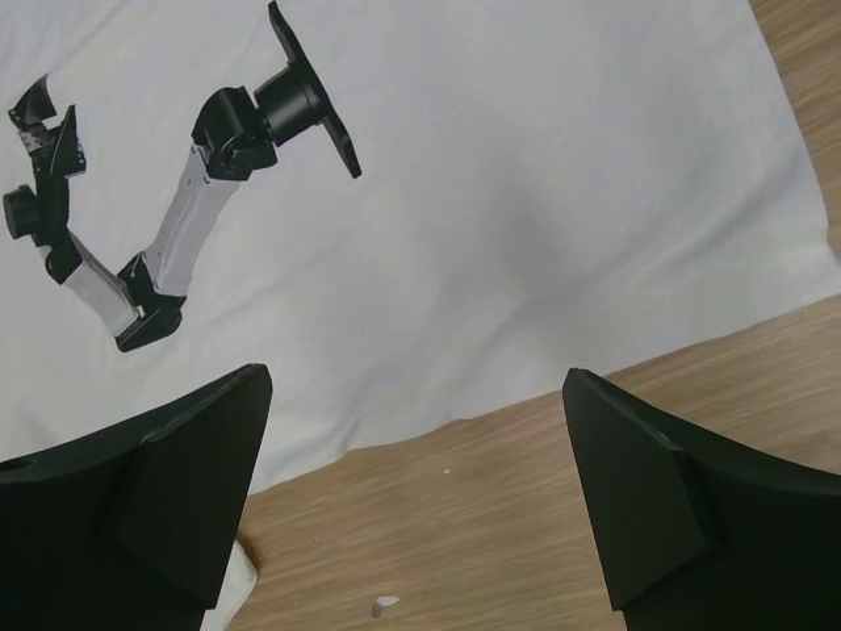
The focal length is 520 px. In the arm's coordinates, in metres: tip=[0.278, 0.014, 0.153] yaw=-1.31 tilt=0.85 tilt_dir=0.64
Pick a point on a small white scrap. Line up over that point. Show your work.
Small white scrap: at (383, 604)
Spot straight below the gripper: (517, 324)
Gap right in the picture ≈ -0.083 m
Gap up in the picture ≈ -0.188 m
Picture right, in the arm's axes = (cos(yaw), sin(yaw)) = (cos(-1.31), sin(-1.31)) = (0.258, -0.966)
Picture up, in the arm's axes = (-sin(yaw), cos(yaw)) = (0.966, 0.258)
Move = gap right × picture right + gap up × picture up = -0.083 × (0.258, -0.966) + (-0.188) × (0.966, 0.258) = (-0.203, 0.032) m
Target = tip + move = (0.278, 0.014) + (-0.203, 0.032) = (0.075, 0.046) m
Distance to move = √((-0.203)² + 0.032²) = 0.206 m
Lined up already (within 0.02 m)? 0.206 ≥ 0.02, so no
